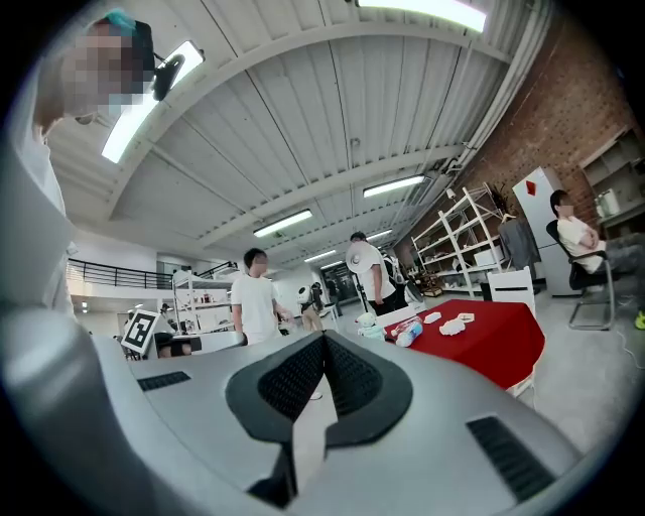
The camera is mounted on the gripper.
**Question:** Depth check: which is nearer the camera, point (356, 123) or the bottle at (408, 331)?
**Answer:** bottle at (408, 331)

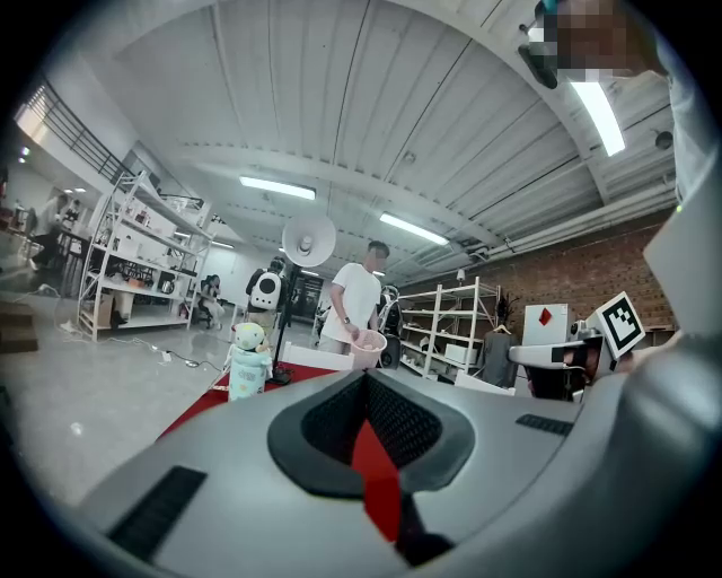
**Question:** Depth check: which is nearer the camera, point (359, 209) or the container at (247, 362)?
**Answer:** container at (247, 362)

